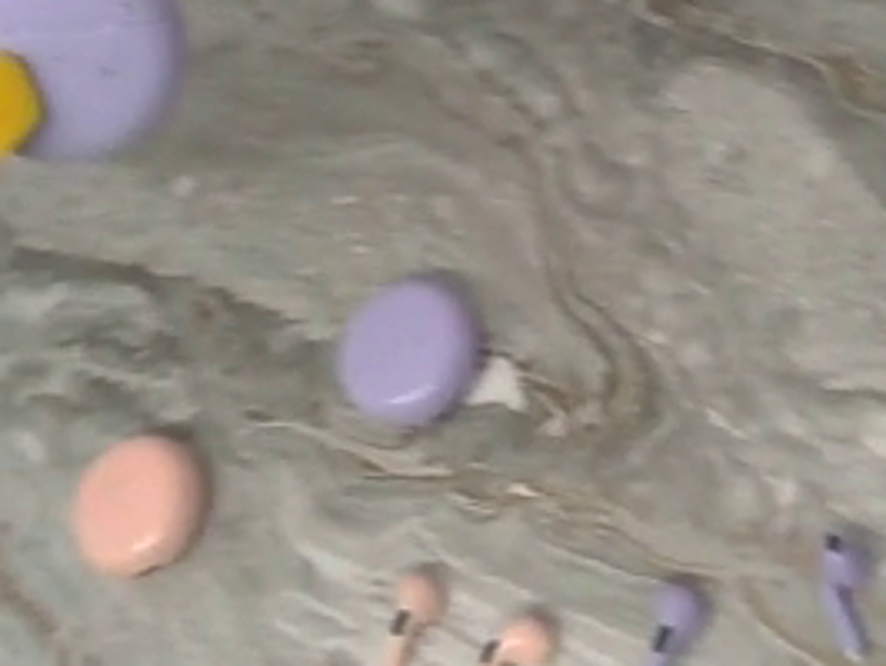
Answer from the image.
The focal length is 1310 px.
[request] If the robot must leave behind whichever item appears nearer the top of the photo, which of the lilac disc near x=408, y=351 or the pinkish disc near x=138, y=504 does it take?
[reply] The pinkish disc
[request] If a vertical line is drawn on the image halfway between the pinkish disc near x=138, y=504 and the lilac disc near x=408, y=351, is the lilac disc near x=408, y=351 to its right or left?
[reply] Right
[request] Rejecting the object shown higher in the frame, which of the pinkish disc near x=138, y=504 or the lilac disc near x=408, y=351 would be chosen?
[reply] The pinkish disc
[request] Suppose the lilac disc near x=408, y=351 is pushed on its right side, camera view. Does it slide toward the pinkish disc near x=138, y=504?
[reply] Yes
